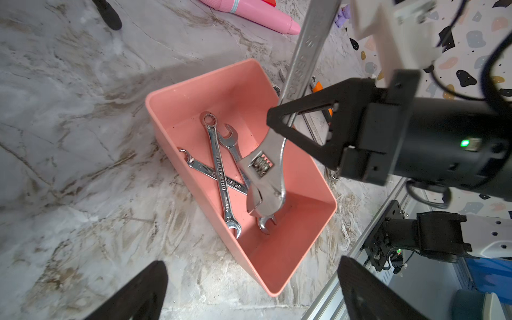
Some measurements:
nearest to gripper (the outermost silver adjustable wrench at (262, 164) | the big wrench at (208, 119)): The outermost silver adjustable wrench
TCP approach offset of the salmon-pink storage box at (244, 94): 0.228 m
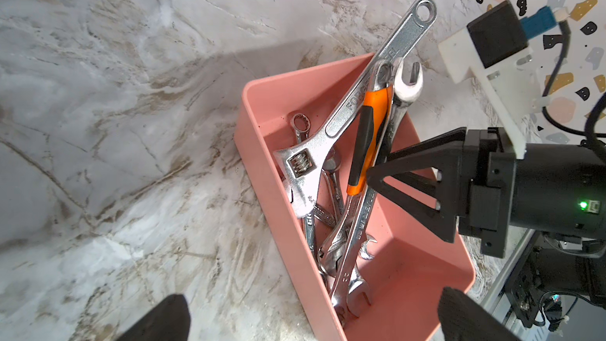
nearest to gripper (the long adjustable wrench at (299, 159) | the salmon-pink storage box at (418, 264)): The long adjustable wrench
